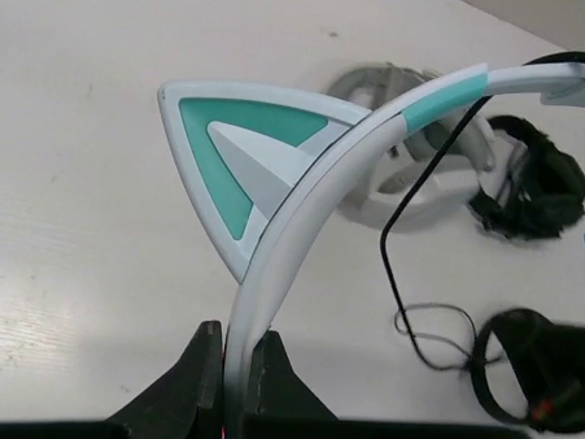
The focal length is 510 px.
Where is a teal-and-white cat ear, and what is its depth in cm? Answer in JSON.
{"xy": [244, 142], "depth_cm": 12.8}
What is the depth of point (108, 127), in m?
0.517
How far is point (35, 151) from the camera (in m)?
0.486
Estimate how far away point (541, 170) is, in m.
0.693
